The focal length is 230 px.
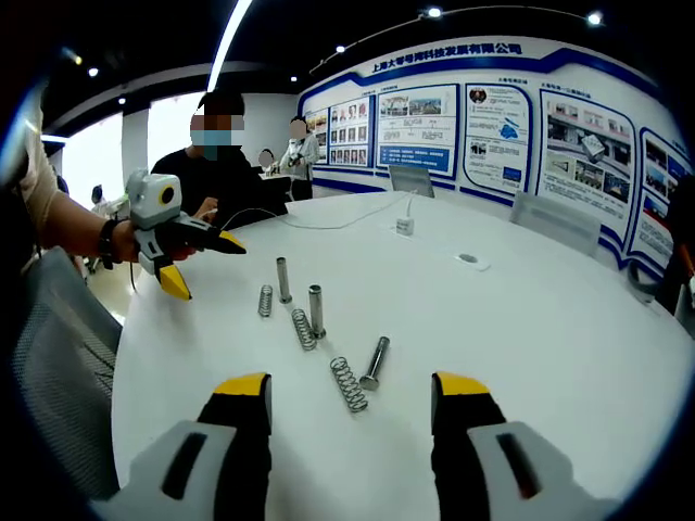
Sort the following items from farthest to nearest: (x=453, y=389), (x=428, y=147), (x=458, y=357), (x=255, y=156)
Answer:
(x=255, y=156), (x=428, y=147), (x=458, y=357), (x=453, y=389)

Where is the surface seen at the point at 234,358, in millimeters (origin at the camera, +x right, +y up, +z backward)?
(-116, -89, -193)

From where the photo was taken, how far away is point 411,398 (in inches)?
6.50

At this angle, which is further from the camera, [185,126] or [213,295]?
[185,126]

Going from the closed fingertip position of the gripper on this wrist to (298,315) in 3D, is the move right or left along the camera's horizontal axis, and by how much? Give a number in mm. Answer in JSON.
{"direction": "left", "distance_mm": 64}

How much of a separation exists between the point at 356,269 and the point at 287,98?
195.30 inches

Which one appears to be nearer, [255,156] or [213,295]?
[213,295]

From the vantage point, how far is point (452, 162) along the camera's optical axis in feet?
6.406

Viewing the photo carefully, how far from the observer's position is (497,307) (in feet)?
0.904

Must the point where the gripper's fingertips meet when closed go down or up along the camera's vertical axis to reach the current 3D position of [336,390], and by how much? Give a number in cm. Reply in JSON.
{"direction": "down", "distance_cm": 4.0}

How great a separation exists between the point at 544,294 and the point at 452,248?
0.750 ft

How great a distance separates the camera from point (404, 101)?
2087 mm

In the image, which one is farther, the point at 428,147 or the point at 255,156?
the point at 255,156

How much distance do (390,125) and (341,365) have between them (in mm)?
2893

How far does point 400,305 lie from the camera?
0.933 feet

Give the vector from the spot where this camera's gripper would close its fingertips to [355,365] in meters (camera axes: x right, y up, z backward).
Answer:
(0.000, -0.028, -0.074)

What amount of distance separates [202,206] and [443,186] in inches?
86.99

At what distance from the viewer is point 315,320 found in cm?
22.1

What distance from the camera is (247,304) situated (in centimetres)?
27.5

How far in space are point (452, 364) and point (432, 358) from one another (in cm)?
2.1

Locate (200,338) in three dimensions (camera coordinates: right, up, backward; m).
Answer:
(-0.171, -0.079, -0.211)

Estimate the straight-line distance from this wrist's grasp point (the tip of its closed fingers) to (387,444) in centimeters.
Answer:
6.9

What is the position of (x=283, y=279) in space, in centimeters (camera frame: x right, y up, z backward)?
(-8.2, -1.3, -27.0)

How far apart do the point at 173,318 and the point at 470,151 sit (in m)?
2.352

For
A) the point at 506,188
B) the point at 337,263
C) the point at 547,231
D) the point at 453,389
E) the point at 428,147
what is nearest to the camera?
the point at 453,389

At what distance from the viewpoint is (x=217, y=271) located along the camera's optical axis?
0.349 meters

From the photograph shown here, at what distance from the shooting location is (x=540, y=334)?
0.217m
